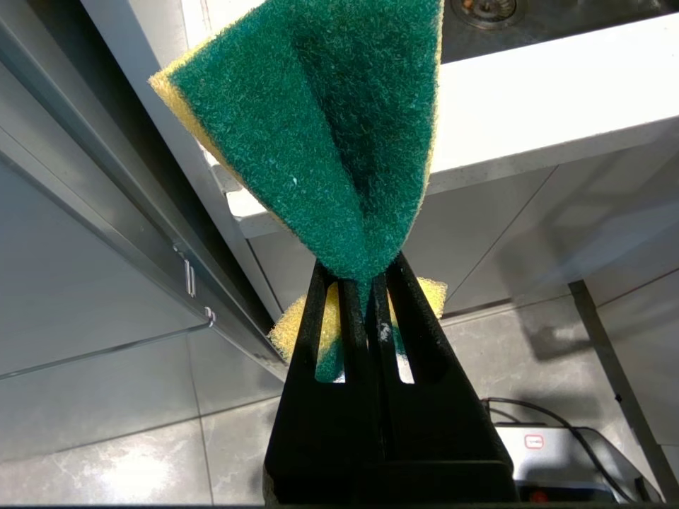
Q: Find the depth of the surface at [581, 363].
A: Estimated at 105.9 centimeters.
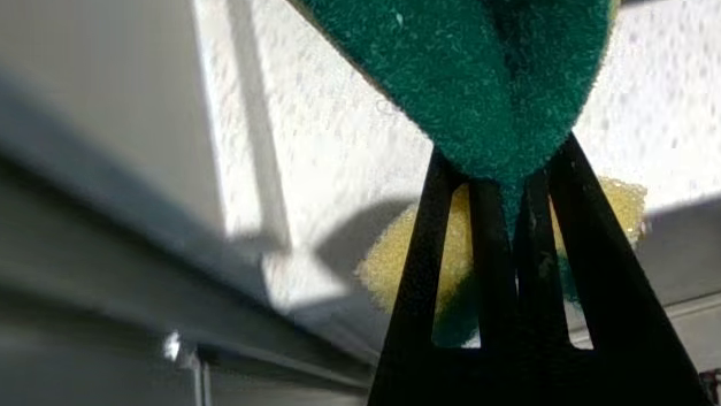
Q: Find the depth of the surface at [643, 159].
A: Estimated at 32.3 centimeters.
